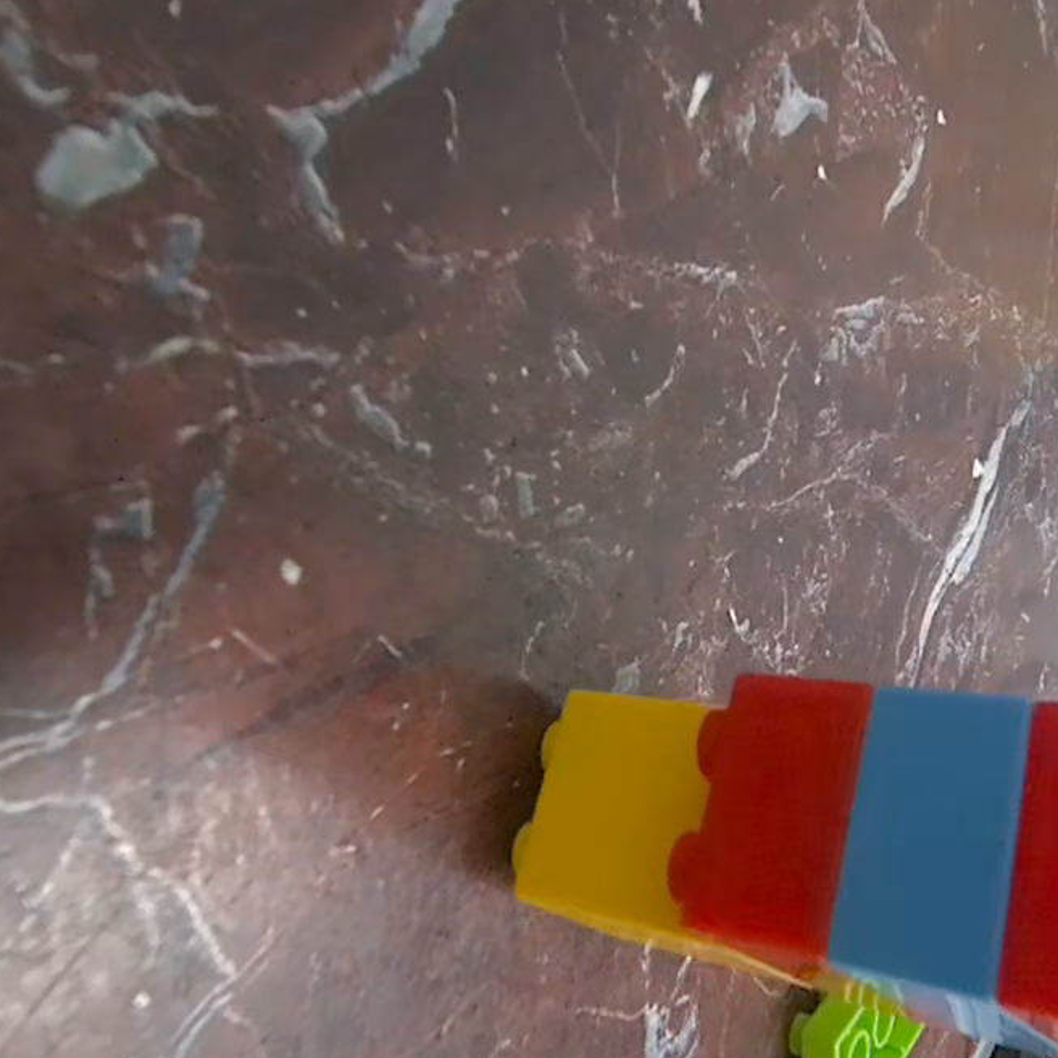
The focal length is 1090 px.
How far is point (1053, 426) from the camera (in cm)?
41.3
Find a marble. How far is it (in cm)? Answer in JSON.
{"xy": [83, 218], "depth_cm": 11.2}
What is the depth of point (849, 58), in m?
0.25
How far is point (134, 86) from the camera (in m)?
0.12
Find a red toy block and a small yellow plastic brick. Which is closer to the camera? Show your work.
Red toy block: pixel (749, 870), depth ≈ 13.8 cm
Small yellow plastic brick: pixel (620, 789), depth ≈ 15.9 cm
Comparison: 13.8 < 15.9
Closer: red toy block
